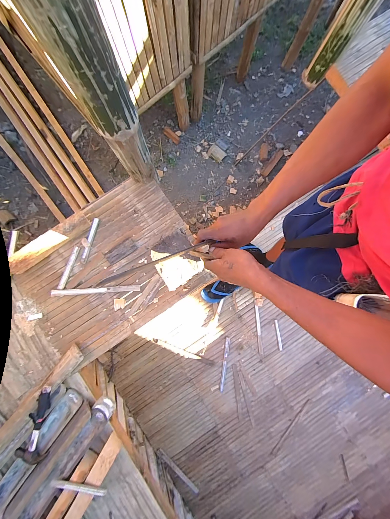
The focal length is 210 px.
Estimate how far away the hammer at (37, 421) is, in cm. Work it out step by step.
Opposite edges: (51, 387), (22, 461)
Real size parallel to the image plane ≈ 26.4 cm
Size in the image = √((51 - 22)² + (461 - 387)²) = 79 px
Depth = focal length · real size / size in the image = 210 · 26.4 / 79 = 70.2 cm
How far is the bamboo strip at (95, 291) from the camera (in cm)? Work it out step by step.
Opposite edges: (50, 293), (140, 288)
Real size parallel to the image plane ≈ 32.5 cm
Size in the image = √((140 - 50)² + (293 - 288)²) = 90 px
Depth = focal length · real size / size in the image = 210 · 32.5 / 90 = 75.8 cm
